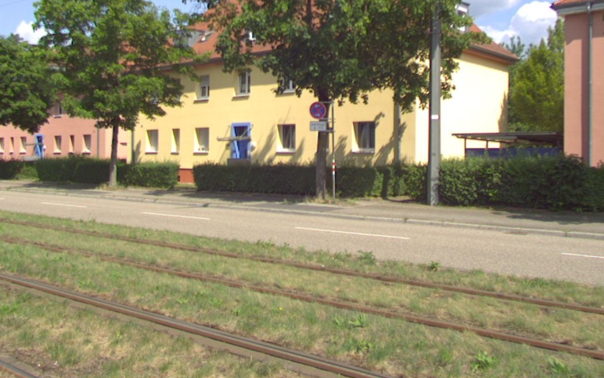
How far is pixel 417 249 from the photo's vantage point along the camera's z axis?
11674mm

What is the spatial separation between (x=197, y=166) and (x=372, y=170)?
45.6 feet

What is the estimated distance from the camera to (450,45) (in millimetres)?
21964

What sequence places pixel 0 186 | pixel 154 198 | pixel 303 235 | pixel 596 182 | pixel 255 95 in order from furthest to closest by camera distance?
pixel 0 186, pixel 255 95, pixel 154 198, pixel 596 182, pixel 303 235

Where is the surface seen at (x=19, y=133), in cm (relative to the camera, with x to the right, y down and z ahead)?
(-2097, -399, 4532)

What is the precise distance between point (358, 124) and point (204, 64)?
819cm

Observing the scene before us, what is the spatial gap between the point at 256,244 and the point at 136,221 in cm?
644

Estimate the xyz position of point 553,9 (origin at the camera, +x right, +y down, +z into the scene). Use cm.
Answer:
(881, -616, 2233)

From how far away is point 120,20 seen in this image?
93.6ft

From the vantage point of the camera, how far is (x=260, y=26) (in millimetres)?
20703

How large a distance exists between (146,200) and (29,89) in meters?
16.3

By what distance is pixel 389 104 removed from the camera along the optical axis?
88.4 feet

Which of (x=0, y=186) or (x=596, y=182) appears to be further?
(x=0, y=186)

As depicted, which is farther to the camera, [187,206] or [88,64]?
[88,64]

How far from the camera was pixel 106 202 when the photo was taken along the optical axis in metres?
26.5

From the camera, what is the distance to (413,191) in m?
21.9

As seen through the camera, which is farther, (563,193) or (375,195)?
(375,195)

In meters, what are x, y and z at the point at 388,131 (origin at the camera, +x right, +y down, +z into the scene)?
(3.65, -2.38, 27.02)

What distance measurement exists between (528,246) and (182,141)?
83.9 ft

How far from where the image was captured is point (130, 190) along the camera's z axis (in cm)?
3266

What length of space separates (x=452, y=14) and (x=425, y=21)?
3.43 feet

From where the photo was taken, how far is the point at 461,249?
11.9 metres

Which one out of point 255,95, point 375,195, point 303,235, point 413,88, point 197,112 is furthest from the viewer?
point 197,112
